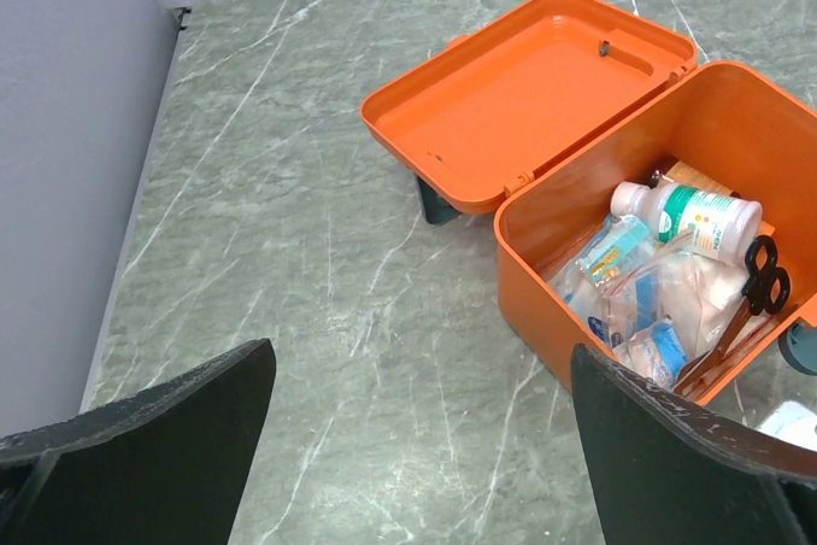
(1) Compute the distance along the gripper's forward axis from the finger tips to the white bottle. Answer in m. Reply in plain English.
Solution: 0.20 metres in the pointing direction.
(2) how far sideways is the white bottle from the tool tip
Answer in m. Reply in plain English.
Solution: Should be 0.17 metres right.
